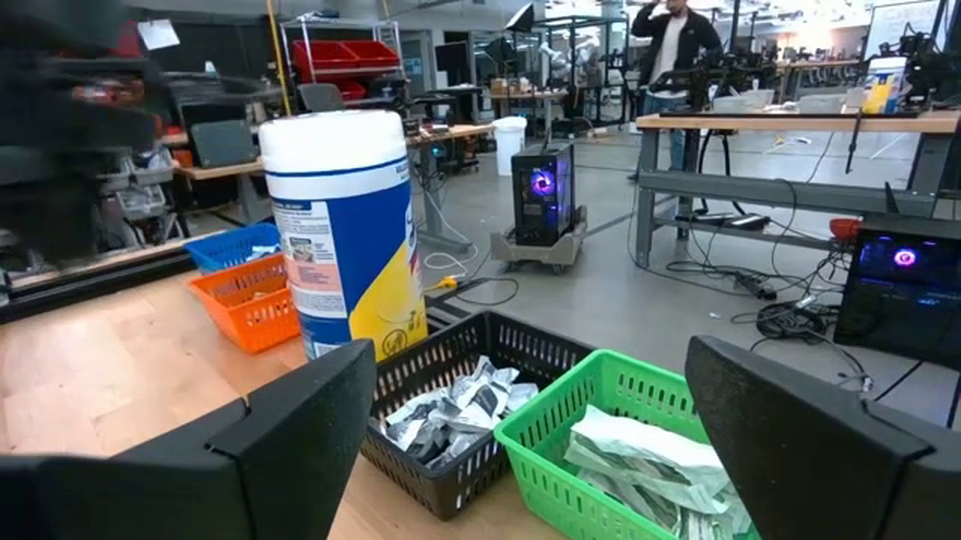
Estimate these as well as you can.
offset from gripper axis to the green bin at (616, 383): 78 mm to the right, 127 mm down
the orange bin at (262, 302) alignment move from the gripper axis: 213 mm to the left, 126 mm down
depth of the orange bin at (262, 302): 442 mm
